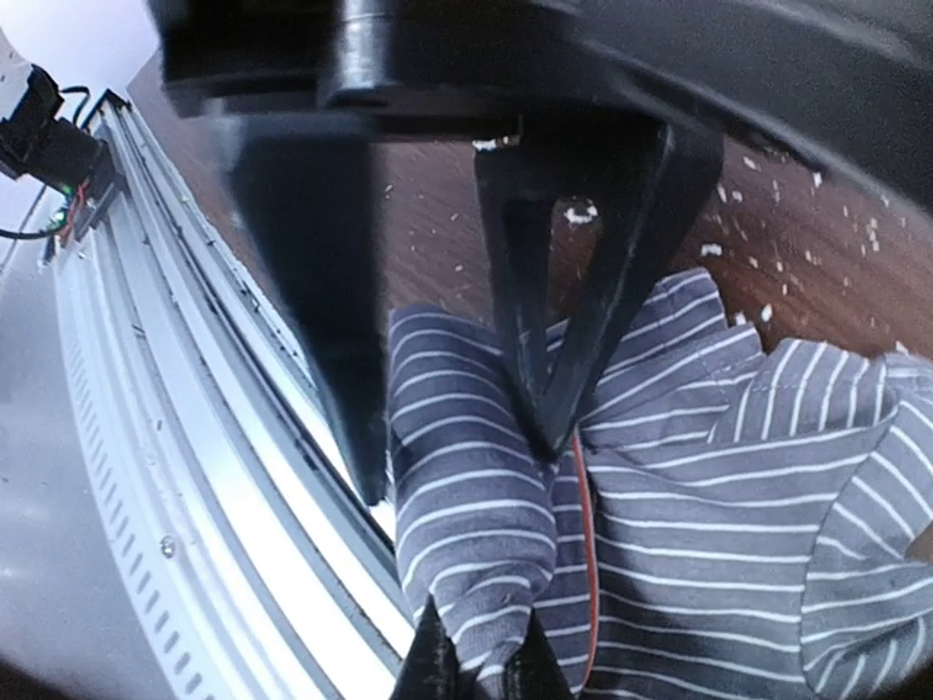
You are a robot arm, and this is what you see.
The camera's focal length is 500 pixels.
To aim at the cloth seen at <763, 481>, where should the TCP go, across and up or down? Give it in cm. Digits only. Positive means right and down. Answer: (7.3, -1.2)
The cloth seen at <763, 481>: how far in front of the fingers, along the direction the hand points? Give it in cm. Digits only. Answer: 2.4
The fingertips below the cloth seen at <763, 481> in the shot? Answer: yes
